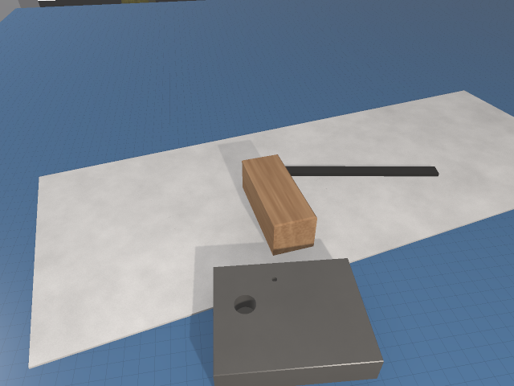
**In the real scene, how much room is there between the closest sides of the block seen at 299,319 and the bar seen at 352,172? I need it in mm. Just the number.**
141

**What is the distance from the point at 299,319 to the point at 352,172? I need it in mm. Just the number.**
214

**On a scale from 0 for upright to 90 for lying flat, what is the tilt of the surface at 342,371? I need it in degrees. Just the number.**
0

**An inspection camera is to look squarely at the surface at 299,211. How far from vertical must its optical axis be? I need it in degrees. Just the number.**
0

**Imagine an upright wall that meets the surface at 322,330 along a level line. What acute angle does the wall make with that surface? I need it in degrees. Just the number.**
90

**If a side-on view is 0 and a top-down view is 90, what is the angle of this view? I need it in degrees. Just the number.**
39

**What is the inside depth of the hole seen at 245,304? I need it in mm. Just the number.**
15

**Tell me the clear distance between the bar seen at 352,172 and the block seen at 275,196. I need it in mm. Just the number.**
11

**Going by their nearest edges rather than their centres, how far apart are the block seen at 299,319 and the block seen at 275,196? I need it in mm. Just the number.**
27

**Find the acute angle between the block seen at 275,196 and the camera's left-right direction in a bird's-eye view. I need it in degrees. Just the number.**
73

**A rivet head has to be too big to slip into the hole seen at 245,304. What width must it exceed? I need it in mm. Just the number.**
16

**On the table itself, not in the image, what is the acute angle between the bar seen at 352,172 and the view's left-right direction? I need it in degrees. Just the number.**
0

